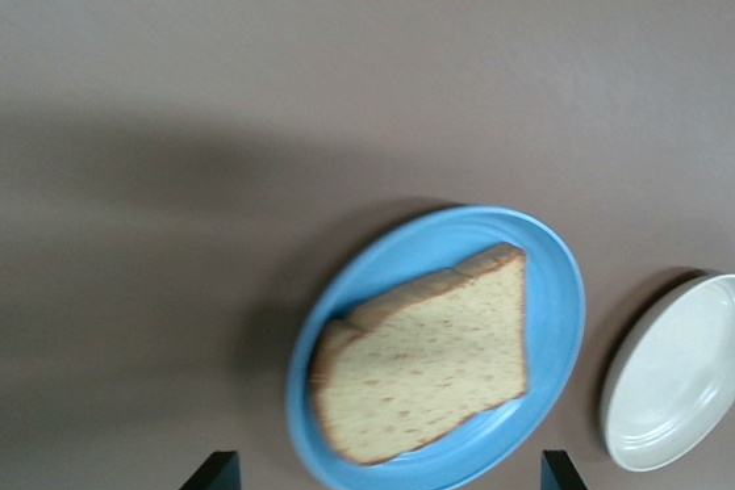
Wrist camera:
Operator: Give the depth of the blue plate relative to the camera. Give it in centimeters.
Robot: About 28.8 cm from the camera.
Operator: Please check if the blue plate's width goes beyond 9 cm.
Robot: yes
